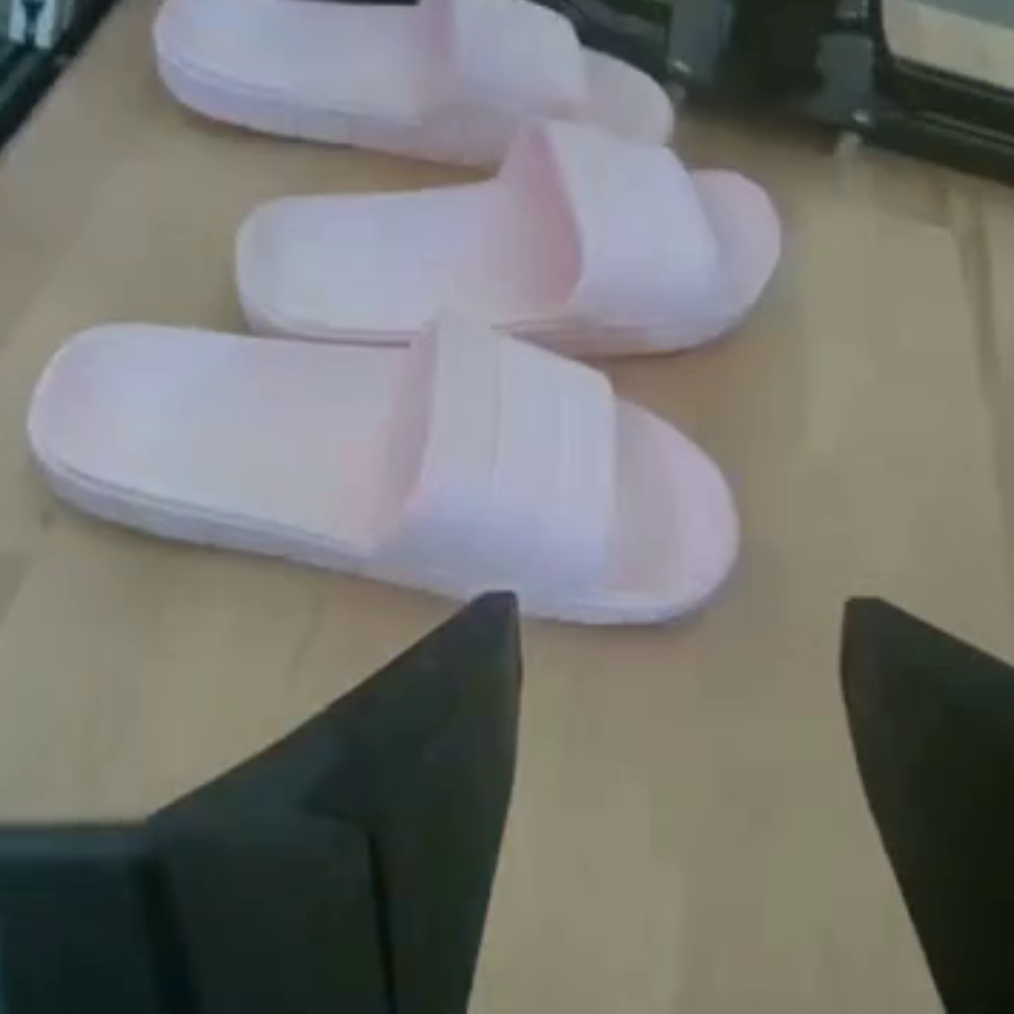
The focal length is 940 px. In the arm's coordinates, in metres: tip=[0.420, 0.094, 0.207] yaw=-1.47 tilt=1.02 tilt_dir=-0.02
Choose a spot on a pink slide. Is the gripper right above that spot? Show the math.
Pink slide: pixel (442, 468)
Spot straight below the gripper: (495, 980)
Error right in the picture ≈ -0.035 m
Error up in the picture ≈ 0.135 m
Picture right, in the arm's axes = (cos(yaw), sin(yaw)) = (cos(-1.47), sin(-1.47)) = (0.101, -0.995)
Picture up, in the arm's axes = (-sin(yaw), cos(yaw)) = (0.995, 0.101)
Move = error right × picture right + error up × picture up = -0.035 × (0.101, -0.995) + 0.135 × (0.995, 0.101) = (0.131, 0.048) m
New position = tip + move = (0.420, 0.094) + (0.131, 0.048) = (0.551, 0.142) m
Length of the move = √(0.131² + 0.048²) = 0.140 m
Lined up (within 0.02 m)? 0.140 ≥ 0.02, so no
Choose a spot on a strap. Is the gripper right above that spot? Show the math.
Strap: pixel (511, 502)
Spot straight below the gripper: (495, 980)
Error right in the picture ≈ -0.012 m
Error up in the picture ≈ 0.131 m
Picture right, in the arm's axes = (cos(yaw), sin(yaw)) = (cos(-1.47), sin(-1.47)) = (0.101, -0.995)
Picture up, in the arm's axes = (-sin(yaw), cos(yaw)) = (0.995, 0.101)
Move = error right × picture right + error up × picture up = -0.012 × (0.101, -0.995) + 0.131 × (0.995, 0.101) = (0.129, 0.025) m
New position = tip + move = (0.420, 0.094) + (0.129, 0.025) = (0.549, 0.119) m
Length of the move = √(0.129² + 0.025²) = 0.131 m
Lined up (within 0.02 m)? 0.131 ≥ 0.02, so no
